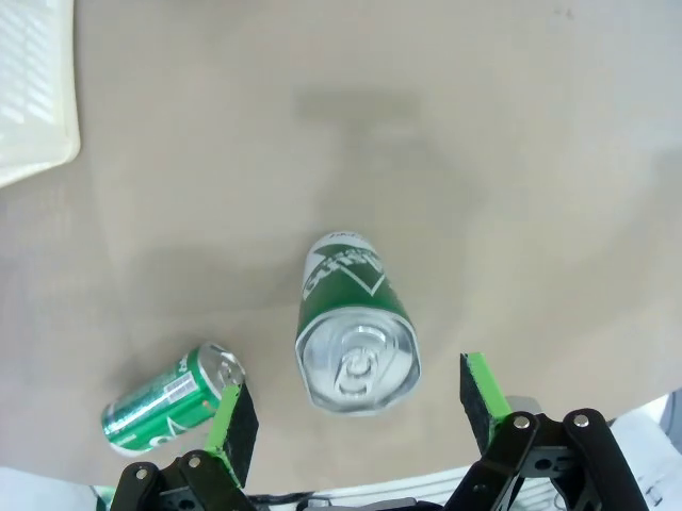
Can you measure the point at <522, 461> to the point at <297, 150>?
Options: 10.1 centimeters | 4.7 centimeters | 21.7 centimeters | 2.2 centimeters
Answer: 21.7 centimeters
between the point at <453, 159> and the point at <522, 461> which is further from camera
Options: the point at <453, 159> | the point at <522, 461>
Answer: the point at <453, 159>
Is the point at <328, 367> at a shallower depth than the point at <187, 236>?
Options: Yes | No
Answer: Yes
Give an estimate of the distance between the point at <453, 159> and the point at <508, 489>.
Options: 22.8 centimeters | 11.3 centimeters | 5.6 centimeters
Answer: 22.8 centimeters
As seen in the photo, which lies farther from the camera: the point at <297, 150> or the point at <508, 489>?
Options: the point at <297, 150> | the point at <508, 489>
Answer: the point at <297, 150>
